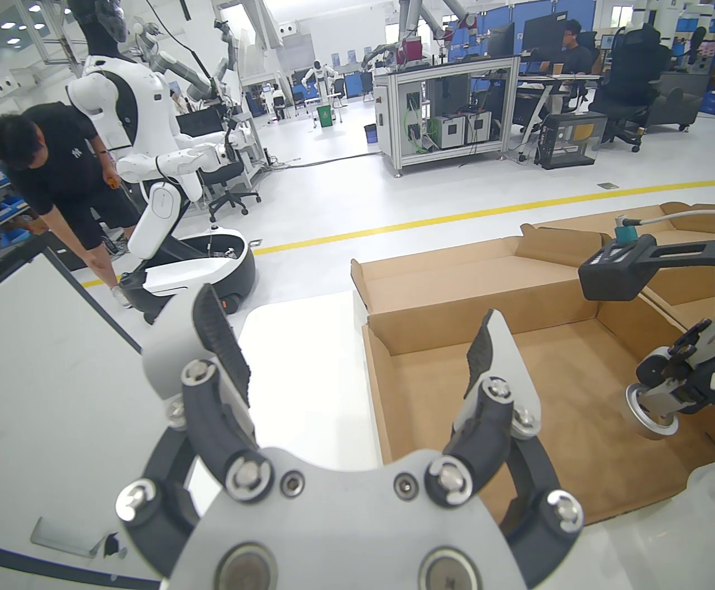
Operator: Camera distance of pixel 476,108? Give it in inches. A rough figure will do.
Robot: 106 in
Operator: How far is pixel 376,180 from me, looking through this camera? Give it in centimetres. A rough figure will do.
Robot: 285 cm
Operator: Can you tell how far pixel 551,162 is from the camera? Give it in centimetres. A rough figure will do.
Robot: 240 cm
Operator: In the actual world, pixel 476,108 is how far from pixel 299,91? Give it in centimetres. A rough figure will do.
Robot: 476 cm
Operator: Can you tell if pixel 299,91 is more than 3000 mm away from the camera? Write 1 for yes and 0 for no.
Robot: 1
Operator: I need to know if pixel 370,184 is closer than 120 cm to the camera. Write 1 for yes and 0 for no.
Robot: 0
